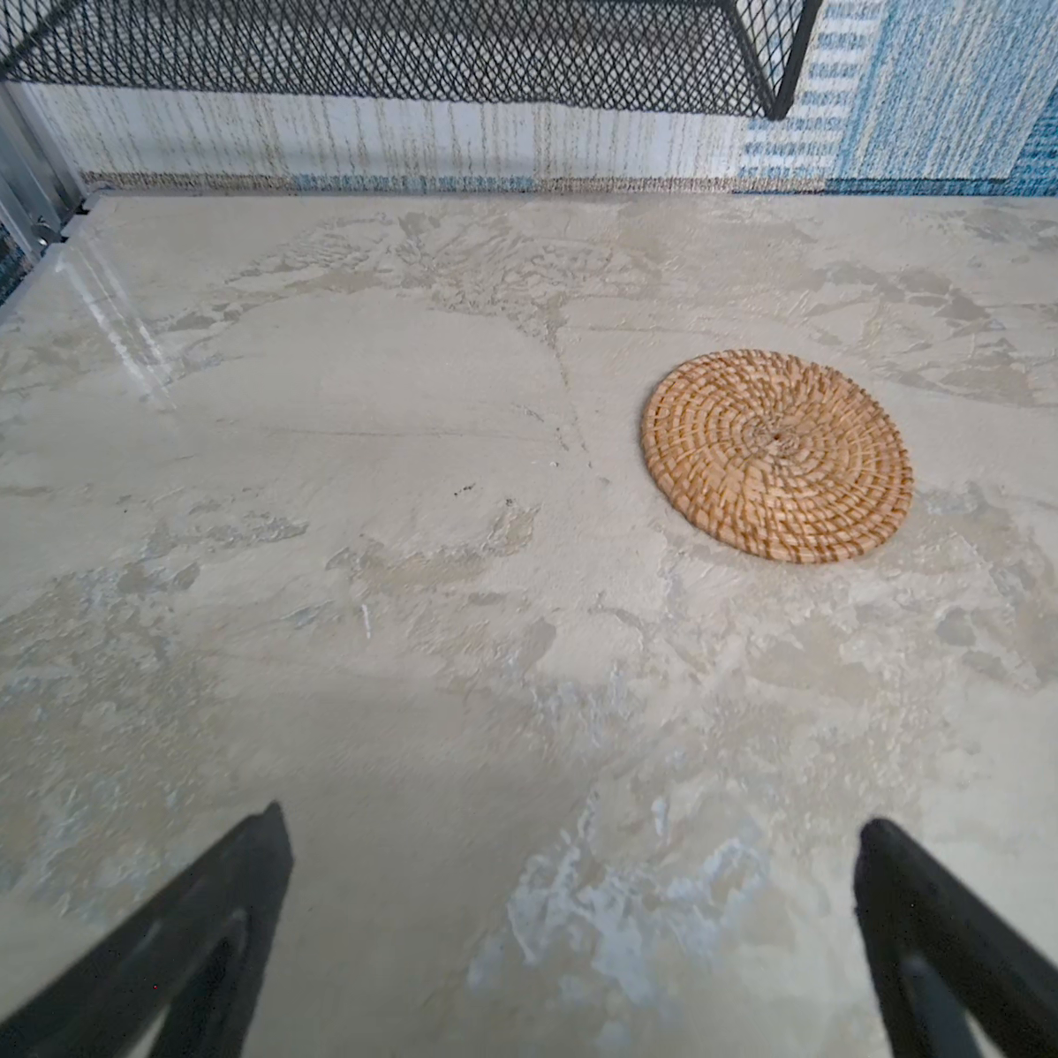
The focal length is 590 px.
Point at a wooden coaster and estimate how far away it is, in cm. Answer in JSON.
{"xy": [775, 457], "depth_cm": 23.7}
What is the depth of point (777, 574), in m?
0.206
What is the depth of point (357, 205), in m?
0.343
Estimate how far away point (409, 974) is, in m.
0.138
